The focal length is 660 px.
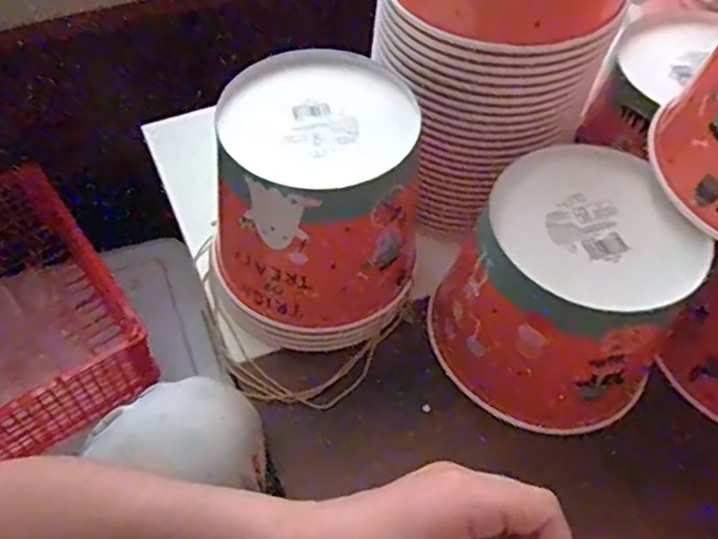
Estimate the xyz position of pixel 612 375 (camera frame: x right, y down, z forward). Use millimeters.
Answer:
(163, 69, 448)

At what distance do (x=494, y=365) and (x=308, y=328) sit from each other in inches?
5.30

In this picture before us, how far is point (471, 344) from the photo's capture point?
1.526 feet

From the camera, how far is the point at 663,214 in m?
0.442

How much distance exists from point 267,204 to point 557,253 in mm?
180

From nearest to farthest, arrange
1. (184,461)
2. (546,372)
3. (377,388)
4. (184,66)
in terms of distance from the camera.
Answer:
(184,461) → (546,372) → (377,388) → (184,66)

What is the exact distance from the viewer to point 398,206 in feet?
1.453

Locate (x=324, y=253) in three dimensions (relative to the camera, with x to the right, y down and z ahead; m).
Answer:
(-0.023, -0.010, 0.436)

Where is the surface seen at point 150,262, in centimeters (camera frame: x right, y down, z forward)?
(-35.5, -1.1, 110.3)

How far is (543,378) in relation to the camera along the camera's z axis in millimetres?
447

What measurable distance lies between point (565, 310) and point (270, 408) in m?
0.214

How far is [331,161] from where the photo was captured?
420mm

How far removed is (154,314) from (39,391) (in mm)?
330

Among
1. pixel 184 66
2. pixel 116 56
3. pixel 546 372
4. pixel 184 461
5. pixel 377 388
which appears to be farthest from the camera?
pixel 184 66

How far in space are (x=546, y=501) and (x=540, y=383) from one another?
0.590 feet

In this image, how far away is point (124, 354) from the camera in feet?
2.783

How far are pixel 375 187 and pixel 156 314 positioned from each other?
2.595ft

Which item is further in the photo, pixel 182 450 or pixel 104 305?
pixel 104 305

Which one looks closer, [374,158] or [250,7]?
[374,158]

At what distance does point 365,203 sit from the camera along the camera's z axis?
0.418 metres

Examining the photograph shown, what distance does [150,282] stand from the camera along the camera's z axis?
110.2 centimetres

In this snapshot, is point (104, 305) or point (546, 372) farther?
point (104, 305)

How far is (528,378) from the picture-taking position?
454 millimetres
